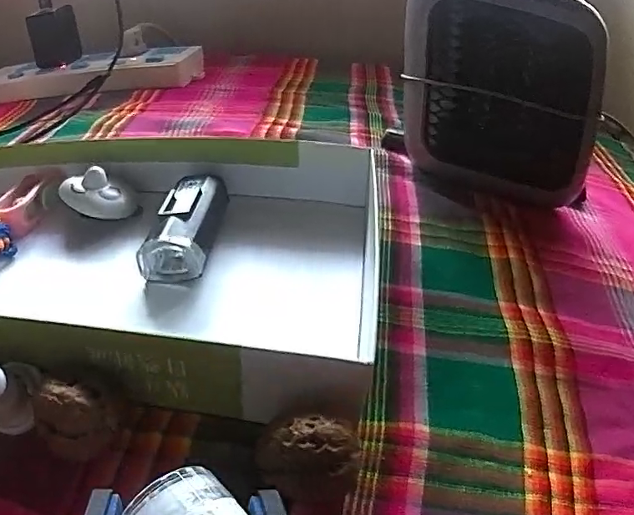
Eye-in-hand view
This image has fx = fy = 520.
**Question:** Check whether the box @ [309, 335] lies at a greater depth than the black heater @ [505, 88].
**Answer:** No.

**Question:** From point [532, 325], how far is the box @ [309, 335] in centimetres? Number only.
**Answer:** 10.1

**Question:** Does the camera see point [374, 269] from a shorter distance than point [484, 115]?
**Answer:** Yes.

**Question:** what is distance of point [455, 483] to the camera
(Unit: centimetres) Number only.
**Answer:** 14.9

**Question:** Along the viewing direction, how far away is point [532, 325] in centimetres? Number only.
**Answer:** 21.3

